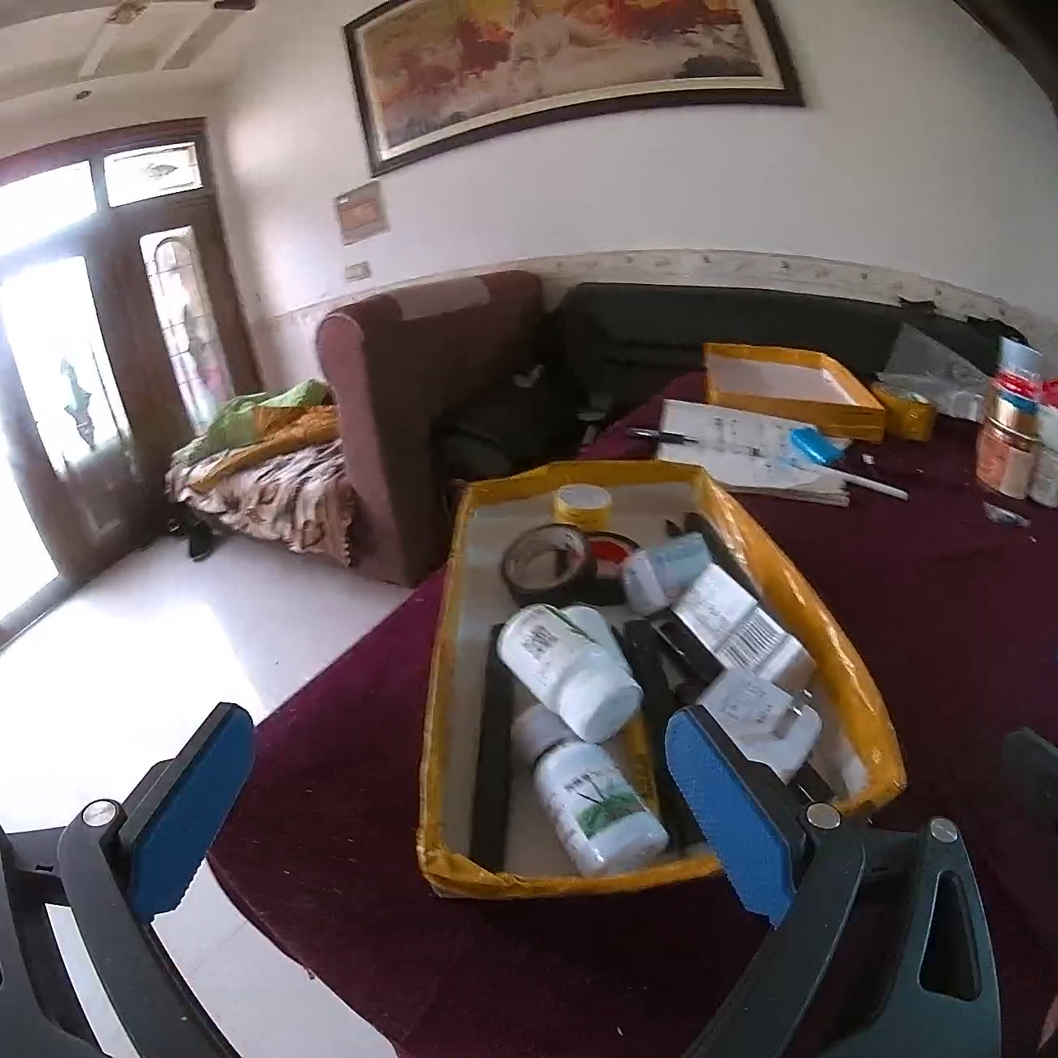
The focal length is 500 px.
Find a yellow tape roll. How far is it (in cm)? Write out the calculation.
Position in the image: (583, 505)
Edges: (553, 496), (609, 514)
Apparent size = sqrt((609 - 553)^2 + (514 - 496)^2) = 59 px
Real size ≈ 4.1 cm
Depth = focal length * real size / apparent size = 500 * 4.1 / 59 = 34.7 cm
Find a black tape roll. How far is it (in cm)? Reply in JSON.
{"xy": [546, 562], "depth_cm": 31.1}
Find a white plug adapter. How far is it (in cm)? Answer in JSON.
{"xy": [762, 717], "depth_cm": 15.8}
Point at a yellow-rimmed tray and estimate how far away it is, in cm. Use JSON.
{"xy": [806, 595], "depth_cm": 21.0}
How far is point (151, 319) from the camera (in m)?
2.285
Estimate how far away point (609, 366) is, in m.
1.538
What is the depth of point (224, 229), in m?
2.476
